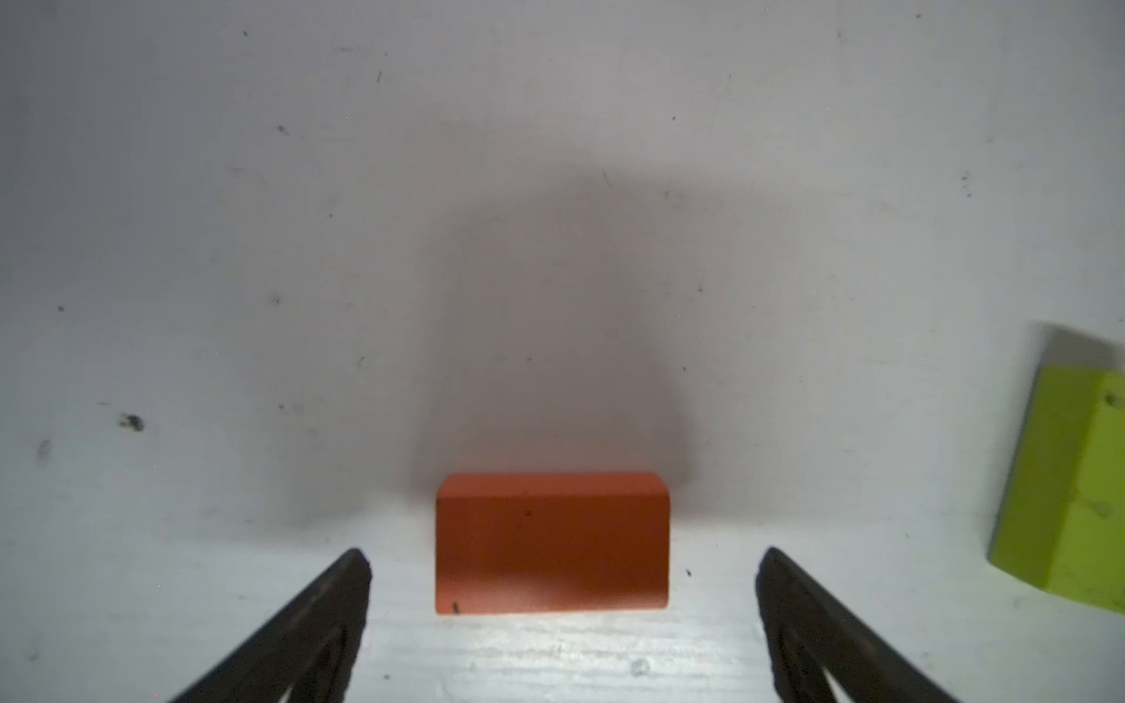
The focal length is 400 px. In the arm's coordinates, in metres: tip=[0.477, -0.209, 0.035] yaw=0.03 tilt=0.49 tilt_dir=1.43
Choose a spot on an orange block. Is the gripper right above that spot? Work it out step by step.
Orange block: pixel (551, 542)
Where the gripper would land: (558, 555)
Gap right in the picture ~ -0.002 m
Gap up in the picture ~ 0.003 m
Picture right, in the arm's axes = (cos(yaw), sin(yaw)) = (cos(0.03), sin(0.03)) = (1.000, 0.030)
Picture up, in the arm's axes = (-sin(yaw), cos(yaw)) = (-0.030, 1.000)
Move = gap right * picture right + gap up * picture up = -0.002 * (1.000, 0.030) + 0.003 * (-0.030, 1.000) = (-0.002, 0.003) m
Target = tip + move = (0.477, -0.209) + (-0.002, 0.003) = (0.475, -0.206) m
Distance to move = sqrt((-0.002)**2 + 0.003**2) = 0.004 m
Lined up (within 0.02 m)? 0.004 < 0.02, so yes
